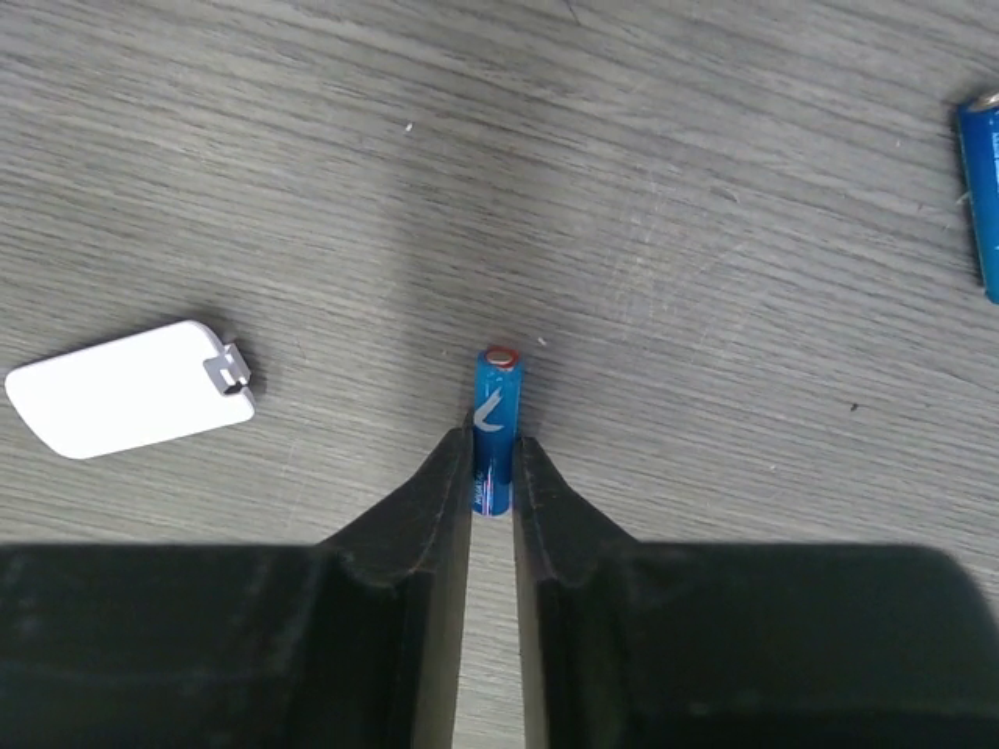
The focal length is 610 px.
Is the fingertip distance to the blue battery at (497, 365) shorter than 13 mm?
No
